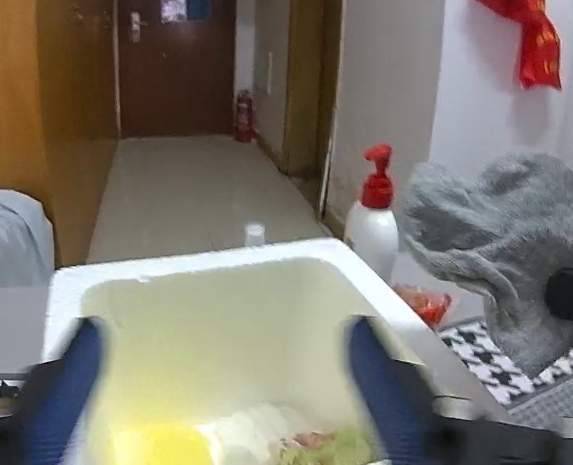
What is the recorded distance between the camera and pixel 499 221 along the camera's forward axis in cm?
15.6

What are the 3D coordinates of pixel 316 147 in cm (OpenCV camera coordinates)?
(21.1, -57.6, 289.4)

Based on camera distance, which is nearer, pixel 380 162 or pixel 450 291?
pixel 380 162

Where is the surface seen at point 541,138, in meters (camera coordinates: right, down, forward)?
(1.086, -0.368, 1.557)

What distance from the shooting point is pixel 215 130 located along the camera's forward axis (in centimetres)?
382.5

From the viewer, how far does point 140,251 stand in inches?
77.68

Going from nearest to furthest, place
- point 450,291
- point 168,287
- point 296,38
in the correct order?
point 168,287
point 450,291
point 296,38

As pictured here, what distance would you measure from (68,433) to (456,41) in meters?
1.506

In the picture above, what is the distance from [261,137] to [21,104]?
255.8cm

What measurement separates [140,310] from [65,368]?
15.3cm

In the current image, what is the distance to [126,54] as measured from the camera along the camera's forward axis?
129.20 inches

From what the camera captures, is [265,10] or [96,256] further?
[265,10]

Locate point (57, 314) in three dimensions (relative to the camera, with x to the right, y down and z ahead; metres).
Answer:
(-0.109, 0.041, 0.185)

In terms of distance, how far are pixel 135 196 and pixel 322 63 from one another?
4.761ft

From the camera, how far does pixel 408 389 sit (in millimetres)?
84

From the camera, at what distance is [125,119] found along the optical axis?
3.531m

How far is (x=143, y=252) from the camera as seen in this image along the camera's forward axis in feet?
6.482

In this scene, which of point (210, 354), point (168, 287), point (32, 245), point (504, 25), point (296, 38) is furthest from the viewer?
point (296, 38)

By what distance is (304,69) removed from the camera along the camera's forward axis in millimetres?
2679

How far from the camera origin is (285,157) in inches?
117.37

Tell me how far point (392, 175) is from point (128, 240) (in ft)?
4.250

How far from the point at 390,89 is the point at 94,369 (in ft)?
5.596

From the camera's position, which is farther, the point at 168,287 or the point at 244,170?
the point at 244,170
